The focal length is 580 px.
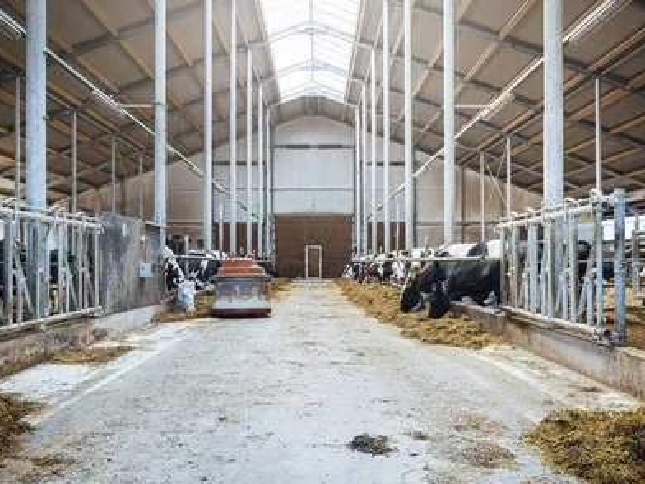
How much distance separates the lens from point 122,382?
4.60 metres

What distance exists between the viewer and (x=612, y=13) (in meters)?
7.77

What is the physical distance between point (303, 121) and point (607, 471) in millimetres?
30481

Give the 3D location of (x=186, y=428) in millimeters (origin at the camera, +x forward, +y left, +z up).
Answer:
(3298, 776, -1069)

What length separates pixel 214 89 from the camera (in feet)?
79.0

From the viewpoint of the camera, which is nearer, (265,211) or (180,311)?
(180,311)

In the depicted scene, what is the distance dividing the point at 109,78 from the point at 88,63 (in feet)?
5.03

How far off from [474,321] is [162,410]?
5.26 metres

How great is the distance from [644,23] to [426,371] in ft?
37.4

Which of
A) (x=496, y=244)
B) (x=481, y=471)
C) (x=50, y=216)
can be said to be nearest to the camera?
(x=481, y=471)

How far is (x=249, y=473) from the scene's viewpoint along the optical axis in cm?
259

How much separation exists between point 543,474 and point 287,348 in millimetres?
4127

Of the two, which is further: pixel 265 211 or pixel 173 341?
pixel 265 211

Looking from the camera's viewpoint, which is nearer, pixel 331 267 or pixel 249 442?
pixel 249 442

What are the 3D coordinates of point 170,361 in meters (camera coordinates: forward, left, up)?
(5.63, 1.48, -1.16)

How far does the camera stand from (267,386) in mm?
4436

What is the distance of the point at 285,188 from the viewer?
3168 centimetres

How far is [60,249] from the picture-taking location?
6.15 m

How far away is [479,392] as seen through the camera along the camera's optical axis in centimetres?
421

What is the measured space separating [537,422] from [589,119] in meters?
18.7

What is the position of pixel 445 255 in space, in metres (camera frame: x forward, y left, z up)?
(10.97, -2.30, -0.27)

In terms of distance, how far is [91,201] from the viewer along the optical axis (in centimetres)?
3134

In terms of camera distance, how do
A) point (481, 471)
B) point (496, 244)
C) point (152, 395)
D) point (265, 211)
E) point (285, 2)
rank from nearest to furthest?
point (481, 471) → point (152, 395) → point (496, 244) → point (285, 2) → point (265, 211)
